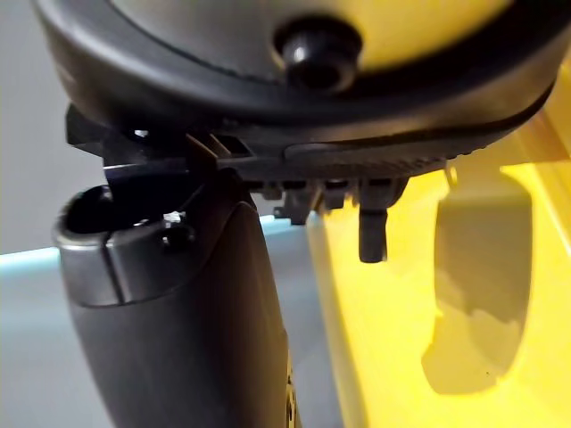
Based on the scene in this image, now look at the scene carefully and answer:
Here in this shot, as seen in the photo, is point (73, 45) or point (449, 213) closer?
point (73, 45)

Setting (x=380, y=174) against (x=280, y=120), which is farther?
(x=380, y=174)

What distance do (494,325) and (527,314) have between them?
0.018 meters

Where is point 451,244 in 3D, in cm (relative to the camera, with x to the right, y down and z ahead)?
(8.5, 1.4, 14.3)

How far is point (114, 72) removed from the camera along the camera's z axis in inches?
2.10

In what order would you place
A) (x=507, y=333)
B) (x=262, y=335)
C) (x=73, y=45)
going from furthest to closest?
1. (x=507, y=333)
2. (x=262, y=335)
3. (x=73, y=45)

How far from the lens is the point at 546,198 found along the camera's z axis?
4.03 inches

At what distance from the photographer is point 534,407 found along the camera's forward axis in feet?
0.359

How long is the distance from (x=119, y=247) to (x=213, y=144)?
31 mm

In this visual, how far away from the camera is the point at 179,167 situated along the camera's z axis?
0.062m

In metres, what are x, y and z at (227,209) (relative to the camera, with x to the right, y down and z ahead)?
(-0.016, -0.002, 0.068)

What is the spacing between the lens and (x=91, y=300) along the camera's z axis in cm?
5.3

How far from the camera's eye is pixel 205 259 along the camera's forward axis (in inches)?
2.20

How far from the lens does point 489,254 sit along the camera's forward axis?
125 mm

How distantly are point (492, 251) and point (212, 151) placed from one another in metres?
0.129

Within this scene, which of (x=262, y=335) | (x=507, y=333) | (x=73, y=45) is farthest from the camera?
(x=507, y=333)

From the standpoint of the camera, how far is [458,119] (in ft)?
0.204

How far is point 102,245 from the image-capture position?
0.161 feet

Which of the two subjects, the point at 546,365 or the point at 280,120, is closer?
the point at 280,120

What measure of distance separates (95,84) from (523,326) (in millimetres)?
170

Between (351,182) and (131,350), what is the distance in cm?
8.0

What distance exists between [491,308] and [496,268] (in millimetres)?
20

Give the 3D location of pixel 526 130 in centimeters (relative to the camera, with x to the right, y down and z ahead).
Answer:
(9.4, -3.5, 10.6)
